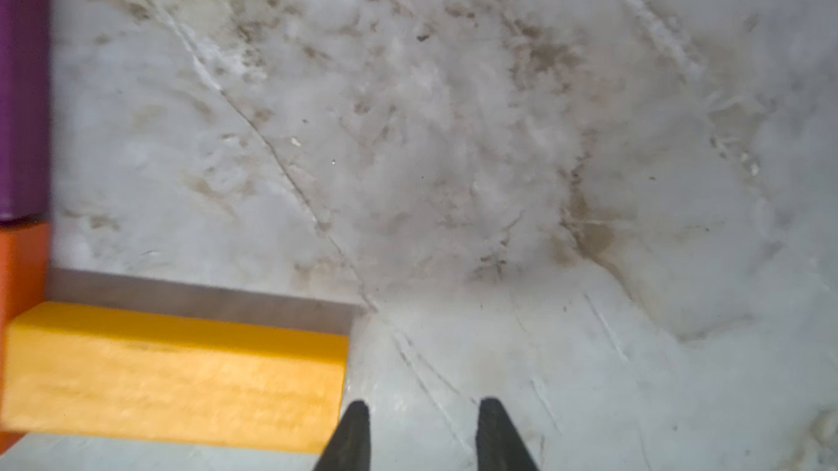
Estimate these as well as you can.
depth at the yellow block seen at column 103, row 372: 11.6 centimetres
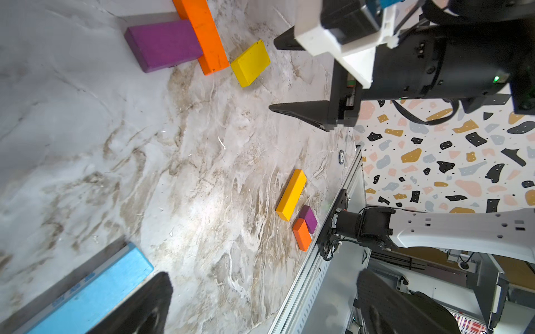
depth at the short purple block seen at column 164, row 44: 16.3 centimetres
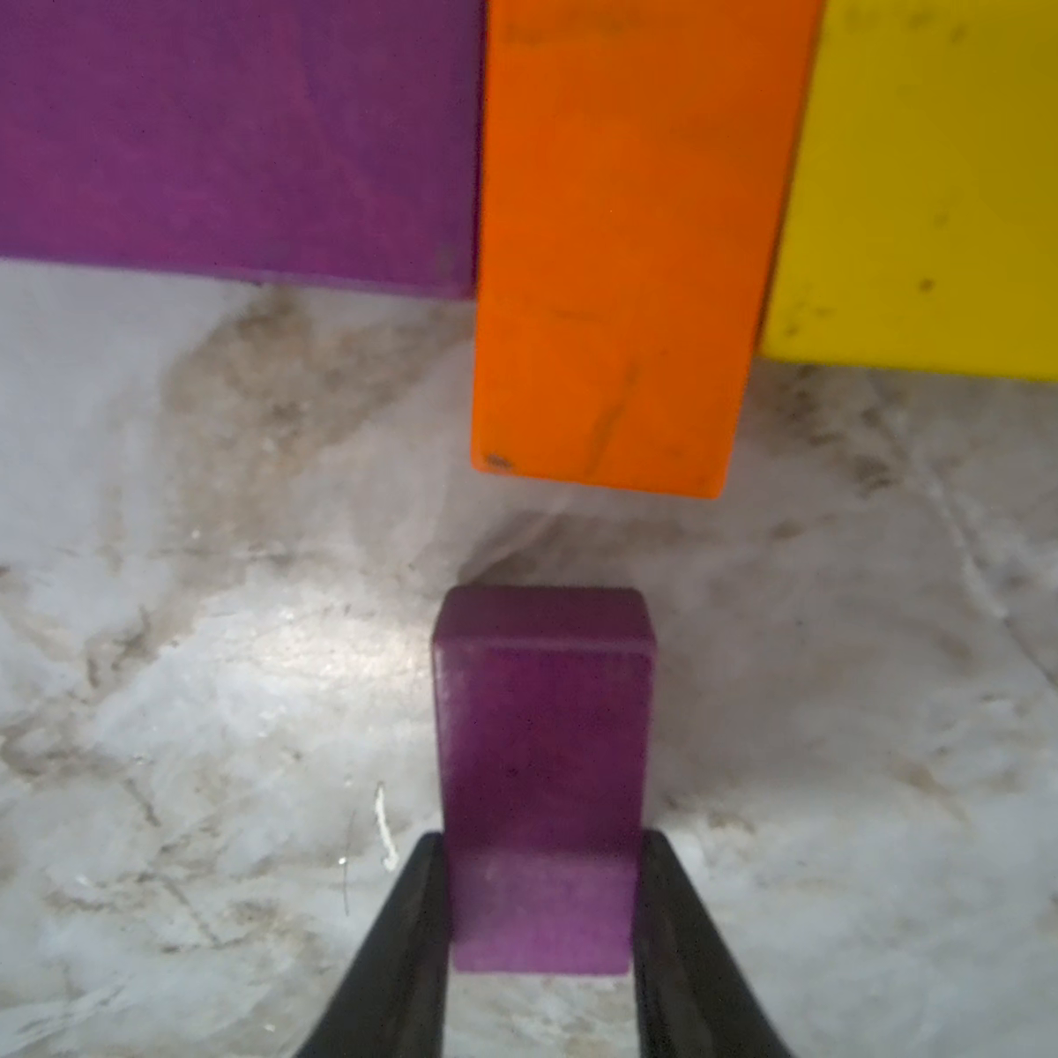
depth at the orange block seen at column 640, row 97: 5.3 centimetres
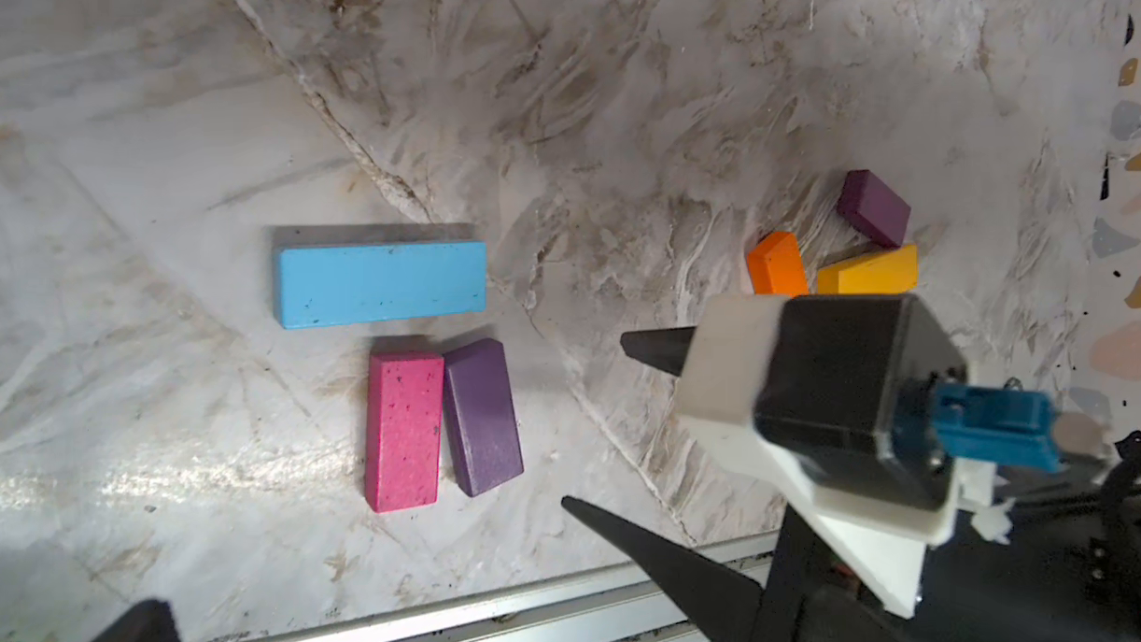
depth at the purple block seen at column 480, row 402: 27.7 centimetres
